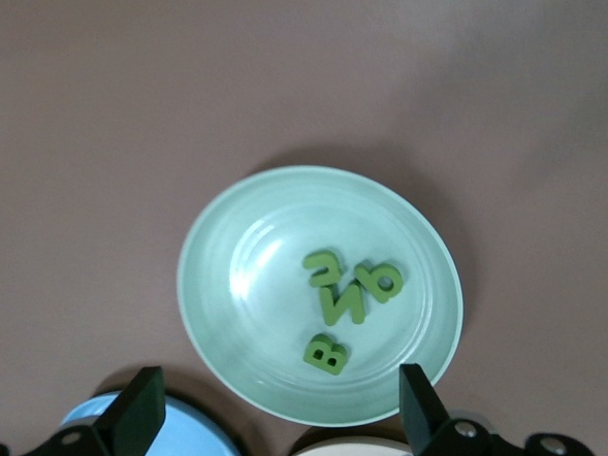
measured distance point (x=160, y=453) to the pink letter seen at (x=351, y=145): Pink letter not found
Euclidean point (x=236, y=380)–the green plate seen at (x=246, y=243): 10 cm
